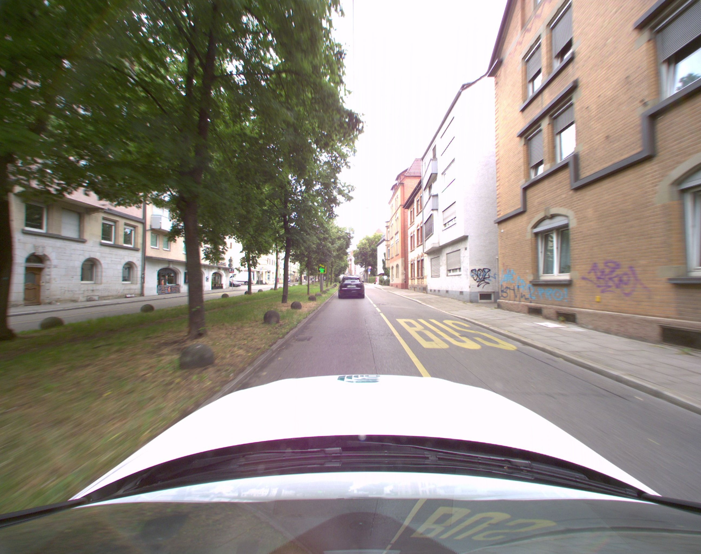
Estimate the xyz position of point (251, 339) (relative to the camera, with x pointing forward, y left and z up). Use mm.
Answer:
(5999, 2382, -1444)

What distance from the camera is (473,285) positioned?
14913 millimetres

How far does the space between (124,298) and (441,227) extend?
971 inches

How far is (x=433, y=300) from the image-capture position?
54.4 feet

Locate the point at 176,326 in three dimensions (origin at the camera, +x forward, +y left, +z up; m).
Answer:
(7.37, 5.03, -1.41)

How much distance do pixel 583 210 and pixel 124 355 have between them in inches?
450

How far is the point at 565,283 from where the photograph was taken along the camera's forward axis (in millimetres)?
8081

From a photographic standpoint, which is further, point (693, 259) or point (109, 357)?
point (693, 259)

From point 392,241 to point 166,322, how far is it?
36.4 meters

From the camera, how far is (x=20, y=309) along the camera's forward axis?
1369 centimetres

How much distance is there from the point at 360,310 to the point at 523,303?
21.8ft

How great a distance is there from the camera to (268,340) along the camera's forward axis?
19.4 ft

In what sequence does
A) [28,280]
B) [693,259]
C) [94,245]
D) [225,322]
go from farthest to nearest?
1. [94,245]
2. [28,280]
3. [225,322]
4. [693,259]

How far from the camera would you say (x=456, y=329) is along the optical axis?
315 inches

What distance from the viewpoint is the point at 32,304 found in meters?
15.4

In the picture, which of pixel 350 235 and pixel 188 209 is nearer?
pixel 188 209

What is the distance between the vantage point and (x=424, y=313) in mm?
11388

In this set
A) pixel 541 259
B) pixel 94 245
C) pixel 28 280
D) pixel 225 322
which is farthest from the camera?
pixel 94 245

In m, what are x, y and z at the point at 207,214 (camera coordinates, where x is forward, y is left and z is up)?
(7.48, 4.21, 1.72)

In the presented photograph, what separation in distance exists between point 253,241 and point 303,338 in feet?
35.4

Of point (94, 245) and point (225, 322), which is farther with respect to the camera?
point (94, 245)

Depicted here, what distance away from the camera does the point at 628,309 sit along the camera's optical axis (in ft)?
20.5

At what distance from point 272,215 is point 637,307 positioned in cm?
1367
